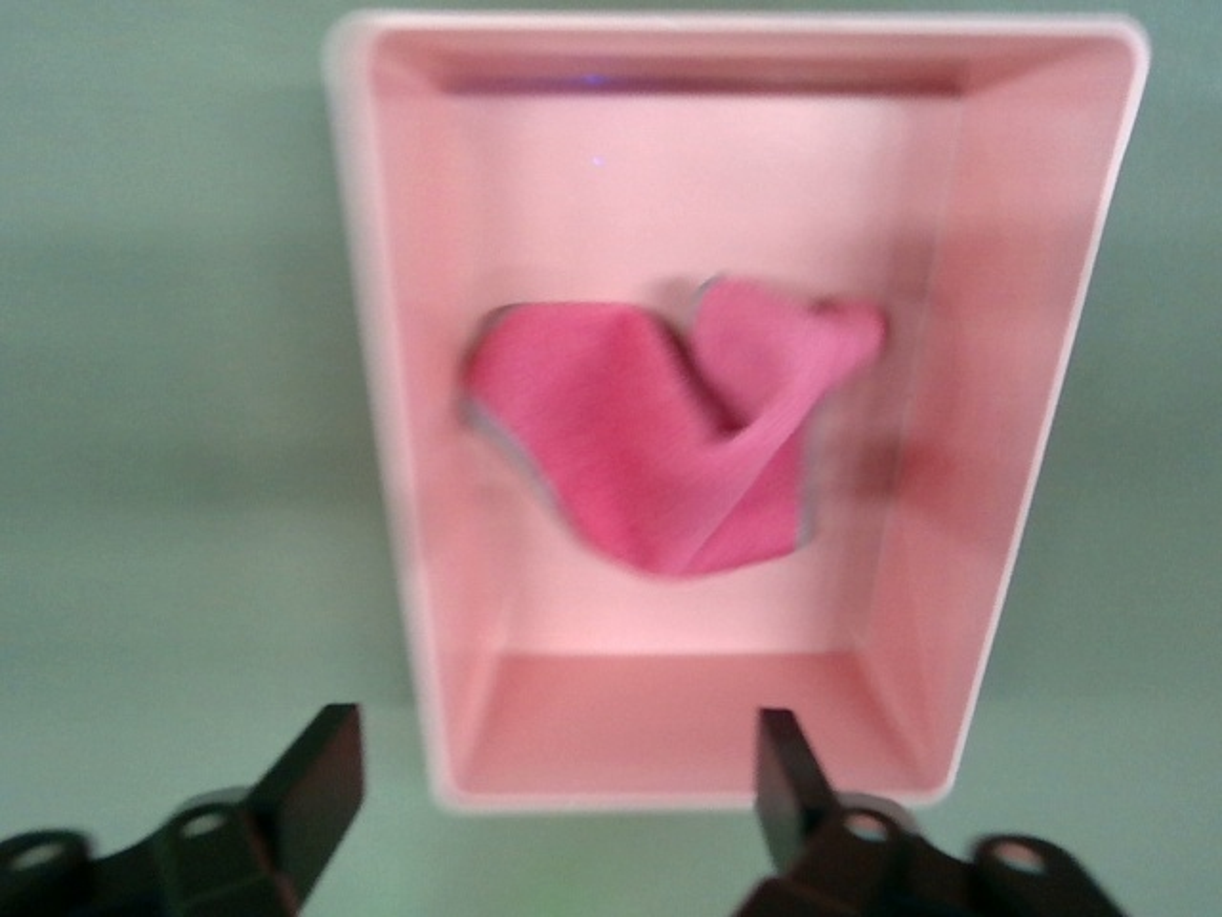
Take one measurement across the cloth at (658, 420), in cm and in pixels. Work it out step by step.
Real size ≈ 18.0 cm
Edges: (465, 384), (818, 450)
Apparent size = sqrt((818 - 465)^2 + (450 - 384)^2) = 359 px
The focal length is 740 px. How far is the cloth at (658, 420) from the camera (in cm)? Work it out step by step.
Distance from the camera = focal length * real size / apparent size = 740 * 18.0 / 359 = 37.1 cm
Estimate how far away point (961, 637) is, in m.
0.322
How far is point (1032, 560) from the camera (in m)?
0.409
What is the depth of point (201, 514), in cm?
38.9
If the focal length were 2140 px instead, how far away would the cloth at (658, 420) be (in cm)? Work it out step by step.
Distance from the camera = focal length * real size / apparent size = 2140 * 18.0 / 359 = 107.3 cm
